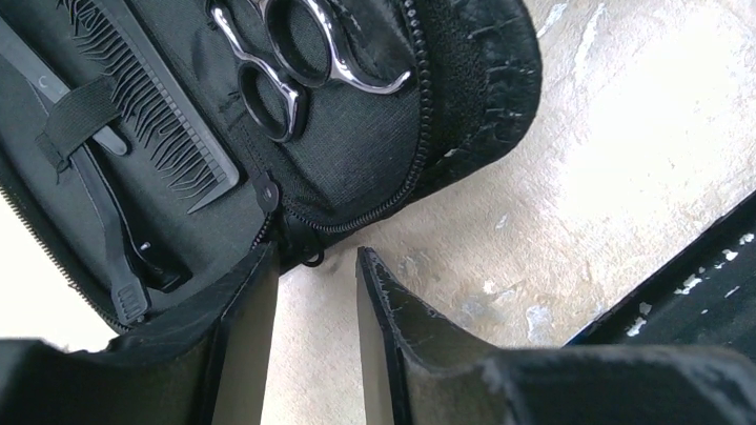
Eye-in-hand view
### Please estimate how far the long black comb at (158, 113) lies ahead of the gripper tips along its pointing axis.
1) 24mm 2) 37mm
2)

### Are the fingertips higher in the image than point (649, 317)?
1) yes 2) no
1)

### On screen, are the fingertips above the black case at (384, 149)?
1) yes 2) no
2)

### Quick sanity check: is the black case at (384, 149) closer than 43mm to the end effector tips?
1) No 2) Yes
1)

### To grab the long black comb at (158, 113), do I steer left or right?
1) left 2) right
1)

